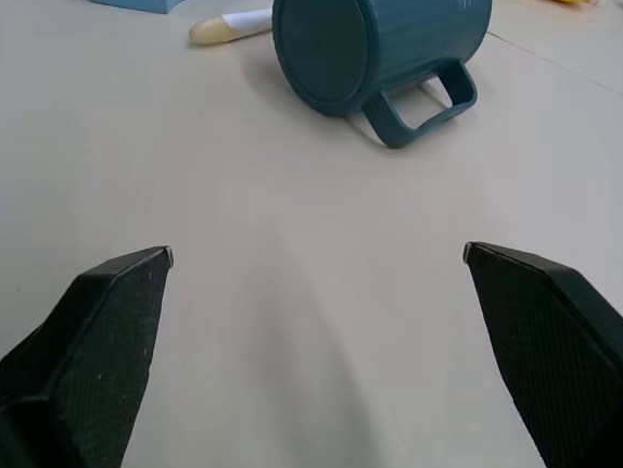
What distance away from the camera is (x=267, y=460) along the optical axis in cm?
12.2

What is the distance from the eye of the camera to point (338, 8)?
7.56 inches

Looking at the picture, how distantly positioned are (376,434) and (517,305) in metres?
0.075

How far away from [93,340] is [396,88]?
0.642 ft

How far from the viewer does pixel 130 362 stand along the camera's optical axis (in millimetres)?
76

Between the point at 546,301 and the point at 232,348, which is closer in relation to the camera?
the point at 546,301

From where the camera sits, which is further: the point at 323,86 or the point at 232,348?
the point at 323,86

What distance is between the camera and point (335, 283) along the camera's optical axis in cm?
16.4

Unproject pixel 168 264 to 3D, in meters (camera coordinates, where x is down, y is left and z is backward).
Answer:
(0.007, 0.034, -0.102)

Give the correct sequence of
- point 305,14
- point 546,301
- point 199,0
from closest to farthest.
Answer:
point 546,301 → point 305,14 → point 199,0

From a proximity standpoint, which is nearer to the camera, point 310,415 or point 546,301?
point 546,301

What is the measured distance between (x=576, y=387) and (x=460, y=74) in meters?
0.212

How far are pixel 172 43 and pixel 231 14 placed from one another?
0.041 meters

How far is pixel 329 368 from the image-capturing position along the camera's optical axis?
144mm

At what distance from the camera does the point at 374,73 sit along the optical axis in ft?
0.647

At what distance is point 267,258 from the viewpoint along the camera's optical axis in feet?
0.540

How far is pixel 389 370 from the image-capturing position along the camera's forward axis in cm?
14.8

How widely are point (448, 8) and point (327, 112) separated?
79 millimetres

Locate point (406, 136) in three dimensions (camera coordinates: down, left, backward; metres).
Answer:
(-0.050, -0.048, -0.218)

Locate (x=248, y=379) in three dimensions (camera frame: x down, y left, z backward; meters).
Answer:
(0.046, 0.020, -0.135)

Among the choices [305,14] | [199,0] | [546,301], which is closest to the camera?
[546,301]

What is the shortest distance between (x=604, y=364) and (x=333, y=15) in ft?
0.600

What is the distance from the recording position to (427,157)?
22.9 cm
